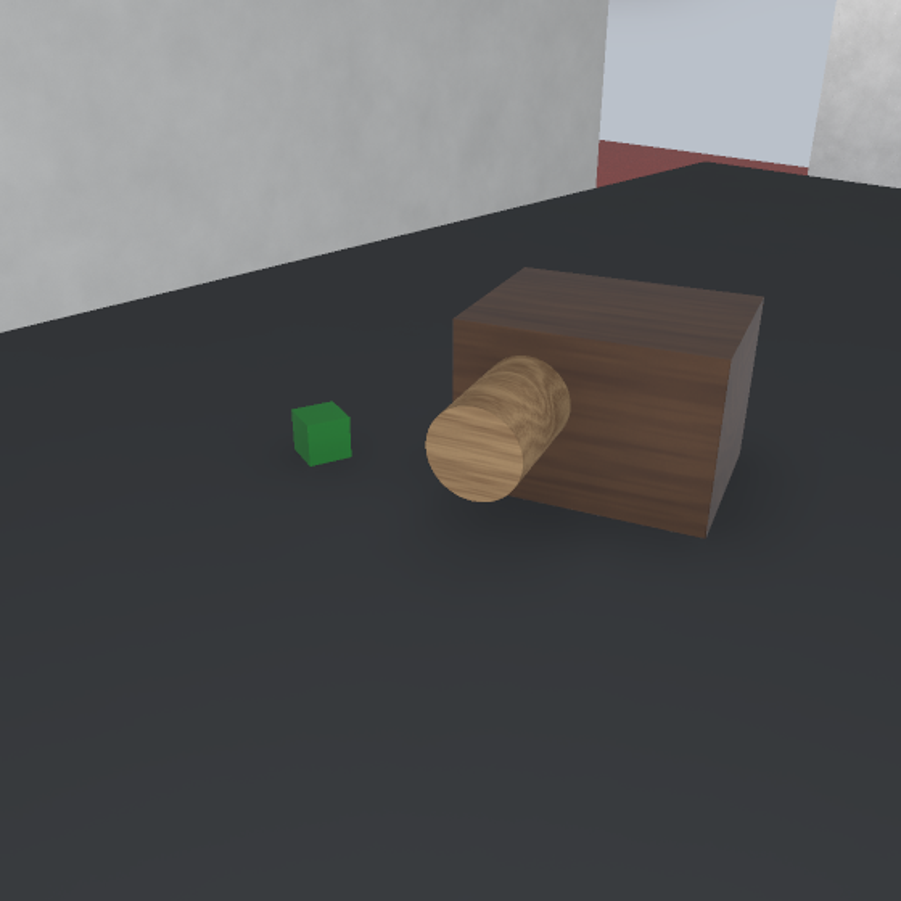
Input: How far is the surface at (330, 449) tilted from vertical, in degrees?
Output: Around 0°
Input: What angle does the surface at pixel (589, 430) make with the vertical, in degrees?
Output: Around 0°
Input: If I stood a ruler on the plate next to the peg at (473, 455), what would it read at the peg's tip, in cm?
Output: Around 5cm
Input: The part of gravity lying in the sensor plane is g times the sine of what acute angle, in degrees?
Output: Around 63°
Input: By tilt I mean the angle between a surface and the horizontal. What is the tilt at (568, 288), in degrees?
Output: Around 0°
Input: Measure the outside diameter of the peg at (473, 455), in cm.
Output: Around 4cm
